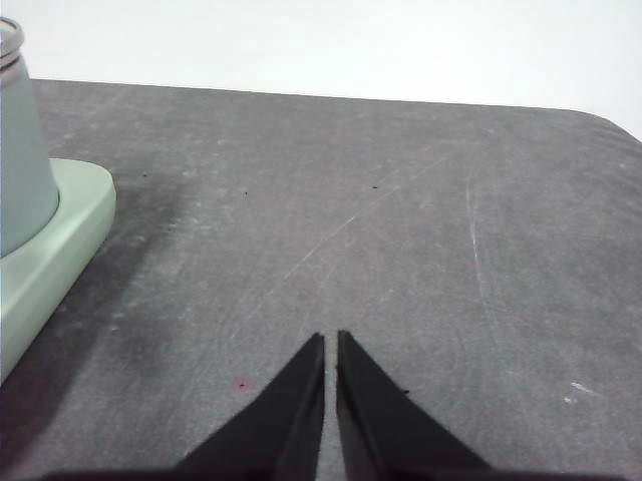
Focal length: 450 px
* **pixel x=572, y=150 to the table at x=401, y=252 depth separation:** 210 mm
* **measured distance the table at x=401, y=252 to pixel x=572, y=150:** 349 mm
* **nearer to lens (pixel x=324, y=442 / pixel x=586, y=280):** Pixel x=324, y=442
